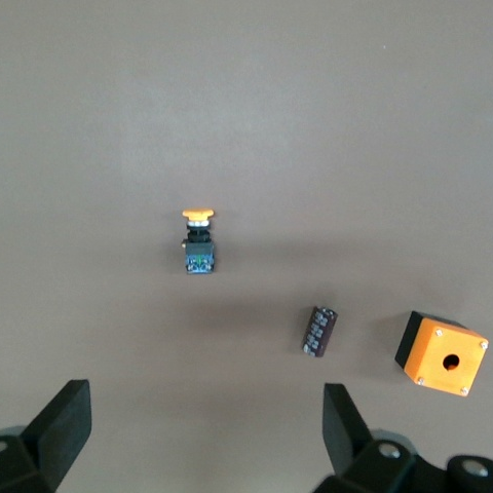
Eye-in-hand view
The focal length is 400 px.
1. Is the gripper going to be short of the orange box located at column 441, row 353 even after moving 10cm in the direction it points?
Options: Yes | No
Yes
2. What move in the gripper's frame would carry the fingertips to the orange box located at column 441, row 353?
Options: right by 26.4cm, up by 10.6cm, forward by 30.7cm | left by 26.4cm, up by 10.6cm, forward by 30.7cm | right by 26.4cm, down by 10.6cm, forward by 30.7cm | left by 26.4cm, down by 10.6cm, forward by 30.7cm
right by 26.4cm, down by 10.6cm, forward by 30.7cm
